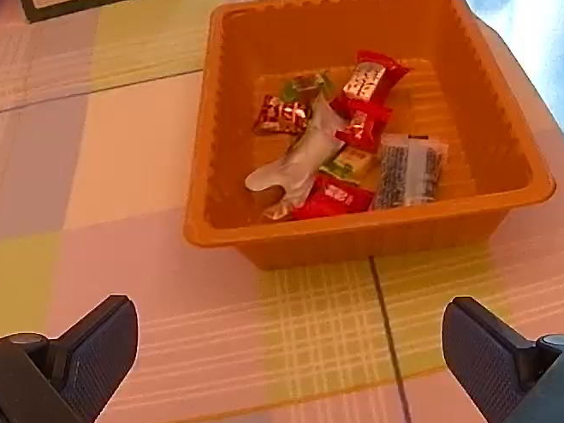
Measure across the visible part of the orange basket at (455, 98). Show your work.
True size ≈ 21.7 cm
Edges: (195, 144), (517, 102)
Size in pixels = sqrt((517 - 195)^2 + (144 - 102)^2) = 325 px
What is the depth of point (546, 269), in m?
0.39
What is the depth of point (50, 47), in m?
0.67
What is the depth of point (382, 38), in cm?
56.2
